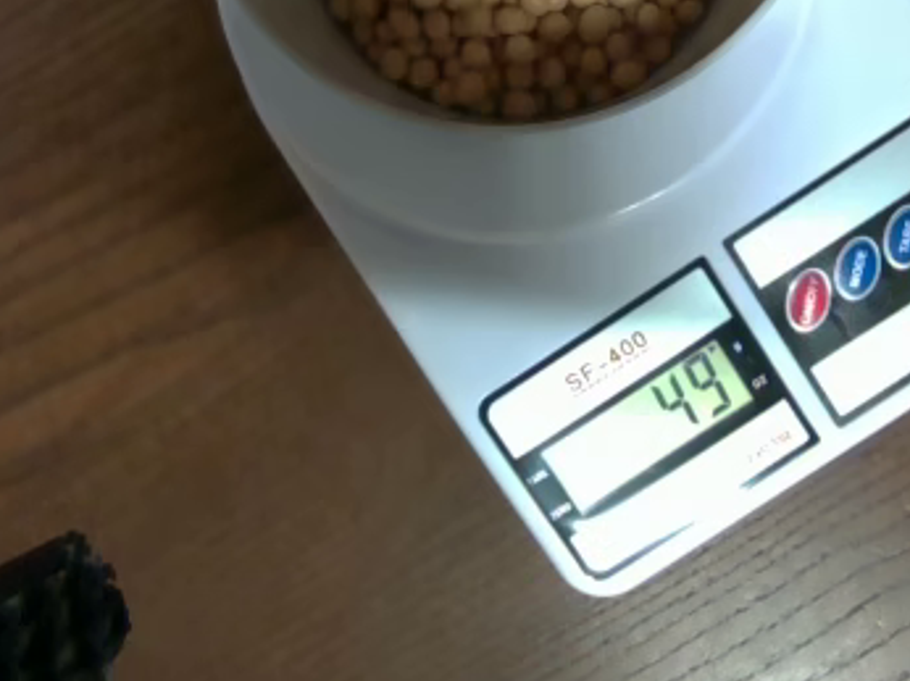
1. left/right distance from the fingertips to the white scale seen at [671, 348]
Tell me briefly.
My estimate is 3.6 cm to the right.
2. How far would my fingertips travel in a straight line to get to the display seen at [695, 395]? Tell me briefly.
It's 12.5 cm.
3. In the approach direction, what's the distance between the fingertips and the white scale? Tell me briefly.
11.3 cm or so.
